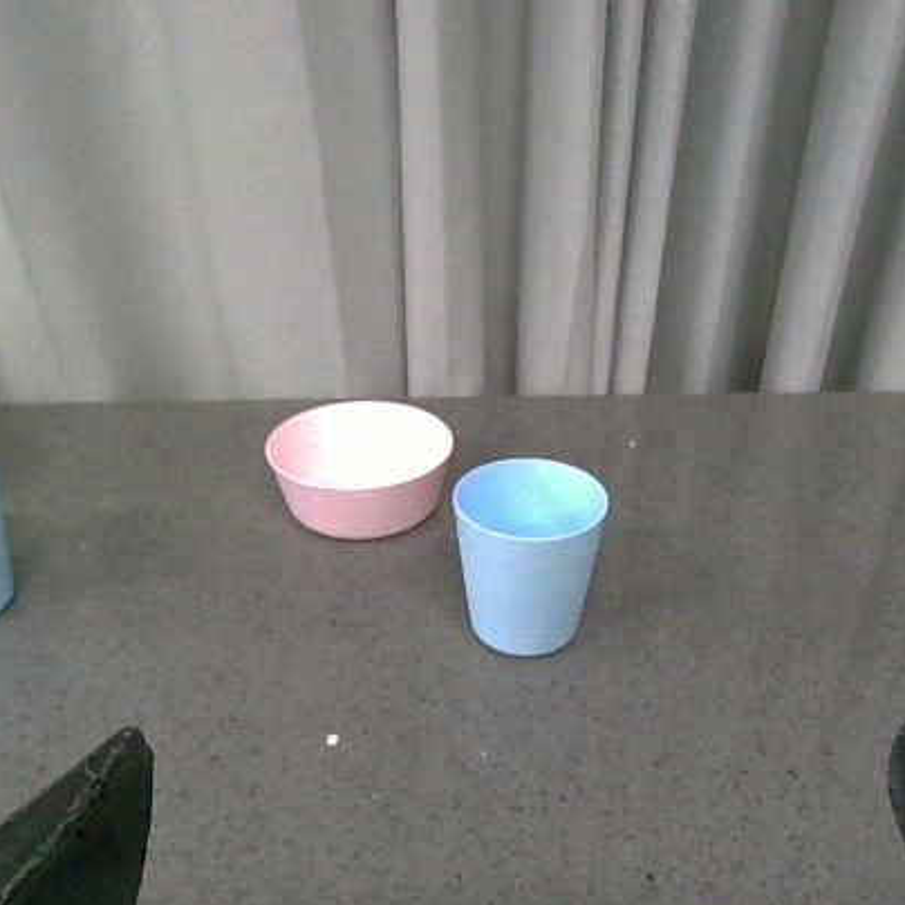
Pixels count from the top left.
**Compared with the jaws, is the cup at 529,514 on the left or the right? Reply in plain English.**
Going by the photo, right.

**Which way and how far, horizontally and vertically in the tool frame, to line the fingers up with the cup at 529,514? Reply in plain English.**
The gripper should go 3.7 centimeters right and 15.7 centimeters down.

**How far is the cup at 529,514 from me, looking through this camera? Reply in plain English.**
Approximately 48.5 centimeters.

